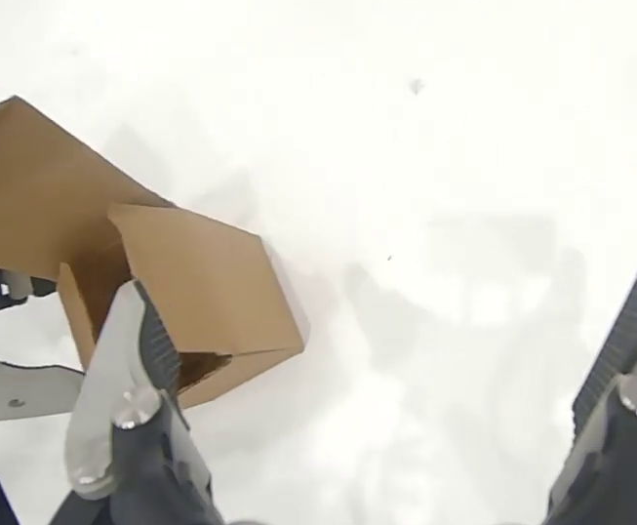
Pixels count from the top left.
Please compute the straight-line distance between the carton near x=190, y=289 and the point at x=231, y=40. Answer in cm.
Roughly 19.6 cm

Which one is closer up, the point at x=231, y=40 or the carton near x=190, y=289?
The carton near x=190, y=289

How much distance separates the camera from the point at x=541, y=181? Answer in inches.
Roughly 9.5 in

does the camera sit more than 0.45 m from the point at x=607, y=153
No

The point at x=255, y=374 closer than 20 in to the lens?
Yes

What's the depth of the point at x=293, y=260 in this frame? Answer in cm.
Roughly 29.2 cm

